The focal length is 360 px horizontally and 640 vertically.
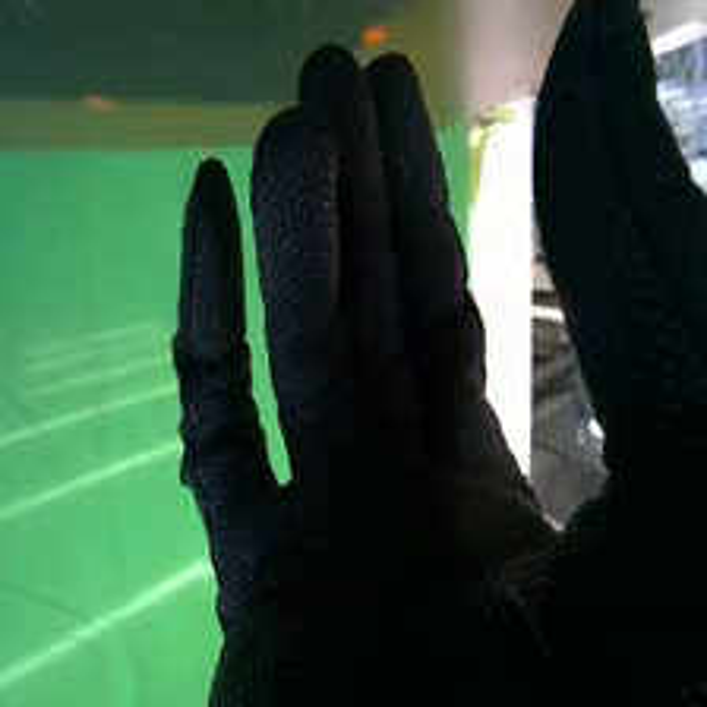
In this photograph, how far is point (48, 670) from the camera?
0.677 metres

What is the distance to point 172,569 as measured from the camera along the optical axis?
77.8 cm

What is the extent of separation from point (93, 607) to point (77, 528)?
99 mm

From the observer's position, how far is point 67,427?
66.3cm

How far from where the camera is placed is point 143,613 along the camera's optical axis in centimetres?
75.0

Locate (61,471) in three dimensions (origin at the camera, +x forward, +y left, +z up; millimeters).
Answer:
(662, 554, -128)

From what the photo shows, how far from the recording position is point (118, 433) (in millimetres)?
707

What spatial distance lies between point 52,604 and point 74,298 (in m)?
0.330

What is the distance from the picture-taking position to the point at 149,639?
29.91 inches

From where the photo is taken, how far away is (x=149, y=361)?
73.0 cm

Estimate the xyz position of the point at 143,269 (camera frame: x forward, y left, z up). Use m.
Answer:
(0.718, 0.432, 0.092)

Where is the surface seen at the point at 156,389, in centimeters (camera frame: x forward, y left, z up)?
(74.0, 41.9, -4.6)

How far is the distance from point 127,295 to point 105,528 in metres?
0.266

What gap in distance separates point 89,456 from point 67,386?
84 millimetres

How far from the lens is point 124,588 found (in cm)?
72.9

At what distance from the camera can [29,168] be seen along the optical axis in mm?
617

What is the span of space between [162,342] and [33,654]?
1.288 feet

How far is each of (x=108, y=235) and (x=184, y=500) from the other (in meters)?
0.342
